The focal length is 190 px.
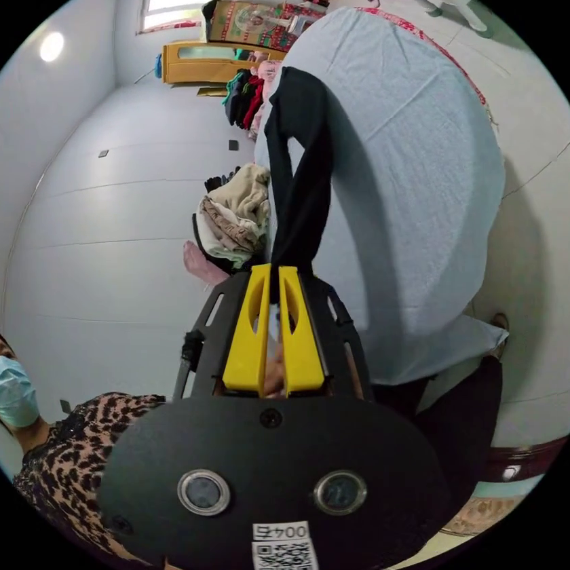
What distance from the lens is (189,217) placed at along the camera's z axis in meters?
1.635

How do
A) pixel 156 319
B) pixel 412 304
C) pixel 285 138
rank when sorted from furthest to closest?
pixel 156 319 > pixel 285 138 > pixel 412 304

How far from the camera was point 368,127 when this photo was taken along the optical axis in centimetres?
35.4

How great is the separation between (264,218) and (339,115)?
749 millimetres

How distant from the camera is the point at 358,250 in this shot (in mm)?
456

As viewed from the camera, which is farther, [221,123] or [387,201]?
[221,123]

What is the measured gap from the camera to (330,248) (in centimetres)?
57.2

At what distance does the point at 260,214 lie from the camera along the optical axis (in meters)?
1.098

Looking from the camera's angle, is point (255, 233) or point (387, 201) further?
point (255, 233)

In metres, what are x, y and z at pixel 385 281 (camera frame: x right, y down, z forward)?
(0.220, -0.005, 0.386)

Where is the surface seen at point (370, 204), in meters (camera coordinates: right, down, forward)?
(0.203, -0.187, 0.403)

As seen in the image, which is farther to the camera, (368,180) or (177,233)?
(177,233)

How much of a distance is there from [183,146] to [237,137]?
2.336 ft

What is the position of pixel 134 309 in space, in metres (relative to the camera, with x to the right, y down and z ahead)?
(-1.255, 0.219, 1.287)

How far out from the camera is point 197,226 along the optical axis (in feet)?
3.763

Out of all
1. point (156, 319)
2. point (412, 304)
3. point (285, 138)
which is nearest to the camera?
point (412, 304)

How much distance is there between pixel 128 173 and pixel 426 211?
2.562 meters

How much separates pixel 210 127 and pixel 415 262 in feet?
9.429

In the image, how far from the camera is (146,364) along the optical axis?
121.8 cm

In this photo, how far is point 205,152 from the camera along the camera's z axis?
182.6 cm

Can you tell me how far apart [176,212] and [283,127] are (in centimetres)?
134.1

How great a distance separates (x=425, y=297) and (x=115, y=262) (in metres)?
2.046

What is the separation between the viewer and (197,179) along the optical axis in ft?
5.710
